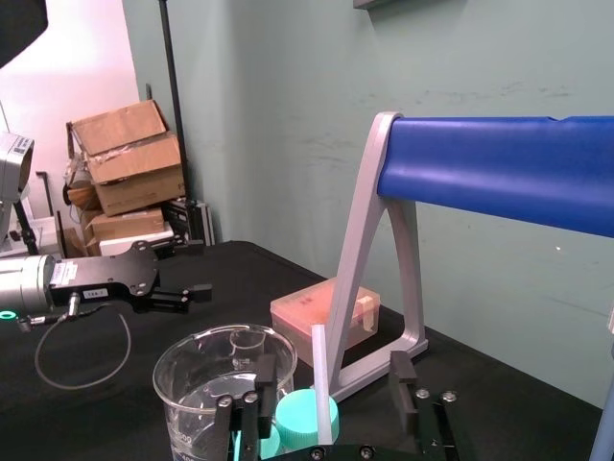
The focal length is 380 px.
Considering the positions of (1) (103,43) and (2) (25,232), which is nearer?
(2) (25,232)

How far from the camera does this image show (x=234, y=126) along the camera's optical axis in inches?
55.78

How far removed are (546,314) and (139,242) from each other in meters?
0.640

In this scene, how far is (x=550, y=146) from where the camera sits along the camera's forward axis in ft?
0.770

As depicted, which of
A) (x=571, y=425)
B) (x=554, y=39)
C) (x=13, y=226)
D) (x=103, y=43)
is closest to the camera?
(x=571, y=425)

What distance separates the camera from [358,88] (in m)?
0.869

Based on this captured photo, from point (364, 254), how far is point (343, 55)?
69.8 cm

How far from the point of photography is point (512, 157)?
25.2 centimetres

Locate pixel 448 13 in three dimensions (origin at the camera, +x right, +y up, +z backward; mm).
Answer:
(242, 391, -657)

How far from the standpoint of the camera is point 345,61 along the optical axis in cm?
88.2

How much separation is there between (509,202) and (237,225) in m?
1.409

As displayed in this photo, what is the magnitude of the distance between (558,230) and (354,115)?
0.504 metres

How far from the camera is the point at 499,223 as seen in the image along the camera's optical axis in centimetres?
66.6

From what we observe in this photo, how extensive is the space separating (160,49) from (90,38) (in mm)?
644

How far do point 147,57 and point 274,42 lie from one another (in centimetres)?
139.0

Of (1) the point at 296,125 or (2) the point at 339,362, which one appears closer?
(2) the point at 339,362

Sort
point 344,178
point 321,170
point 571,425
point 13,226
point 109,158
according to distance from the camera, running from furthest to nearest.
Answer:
1. point 109,158
2. point 13,226
3. point 321,170
4. point 344,178
5. point 571,425

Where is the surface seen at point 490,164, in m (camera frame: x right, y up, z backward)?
(0.126, 0.050, -0.263)

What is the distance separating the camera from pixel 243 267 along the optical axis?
2.363ft

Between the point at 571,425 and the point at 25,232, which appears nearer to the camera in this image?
the point at 571,425

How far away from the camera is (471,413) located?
35.7 cm

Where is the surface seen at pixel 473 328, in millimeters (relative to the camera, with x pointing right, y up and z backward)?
(327, -186, -757)

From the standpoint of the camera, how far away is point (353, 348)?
1.530 ft
